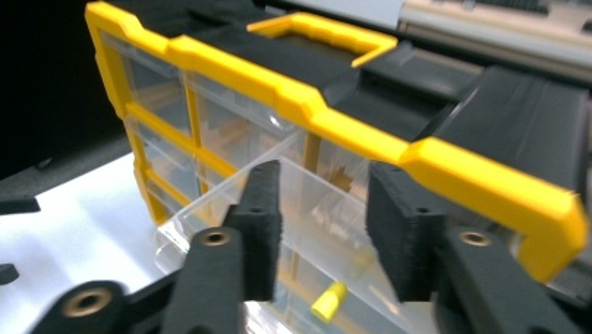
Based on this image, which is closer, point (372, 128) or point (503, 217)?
point (503, 217)

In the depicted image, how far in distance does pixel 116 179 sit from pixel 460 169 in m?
0.57

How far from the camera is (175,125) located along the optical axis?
31.1 centimetres

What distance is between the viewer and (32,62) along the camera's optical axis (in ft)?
3.71

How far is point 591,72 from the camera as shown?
1.00 metres

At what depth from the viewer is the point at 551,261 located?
0.13m

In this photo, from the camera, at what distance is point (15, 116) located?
117.5 centimetres

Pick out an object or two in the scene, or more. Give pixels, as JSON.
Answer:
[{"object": "pulled-out drawer", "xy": [202, 211]}]

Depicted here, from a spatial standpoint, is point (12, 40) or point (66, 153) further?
point (66, 153)

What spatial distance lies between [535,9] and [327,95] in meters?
1.52

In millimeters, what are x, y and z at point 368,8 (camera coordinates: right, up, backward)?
(296, 650, -1294)

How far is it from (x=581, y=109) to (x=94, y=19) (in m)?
0.38

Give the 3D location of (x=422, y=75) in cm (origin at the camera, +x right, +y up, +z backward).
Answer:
(8.6, 6.2, -21.5)

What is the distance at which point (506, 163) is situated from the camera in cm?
13.9

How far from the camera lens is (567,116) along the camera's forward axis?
7.05 inches

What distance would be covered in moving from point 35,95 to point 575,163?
5.071 feet

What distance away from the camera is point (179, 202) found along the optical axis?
38.5 centimetres

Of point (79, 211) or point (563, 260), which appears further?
point (79, 211)
